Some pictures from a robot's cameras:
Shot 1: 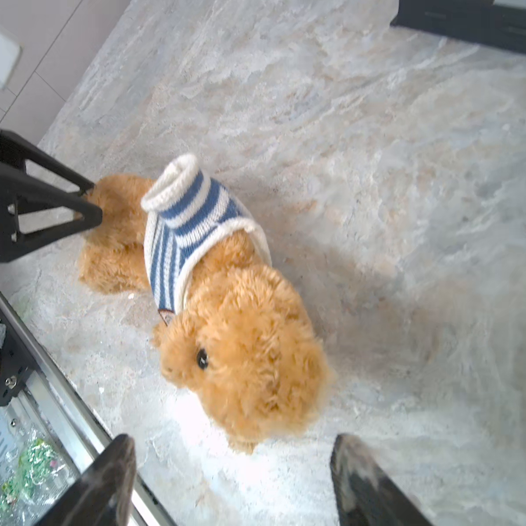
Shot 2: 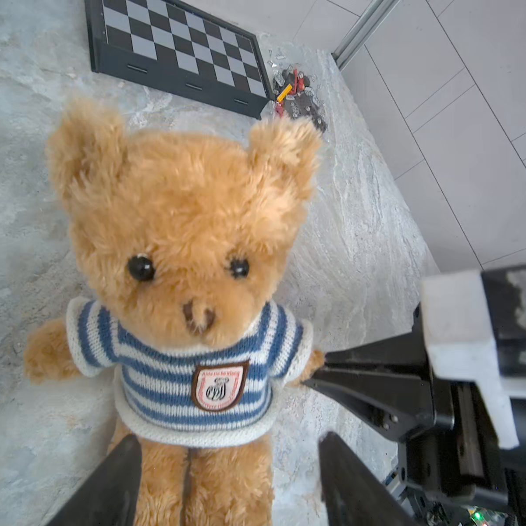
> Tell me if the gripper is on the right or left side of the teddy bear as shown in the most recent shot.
right
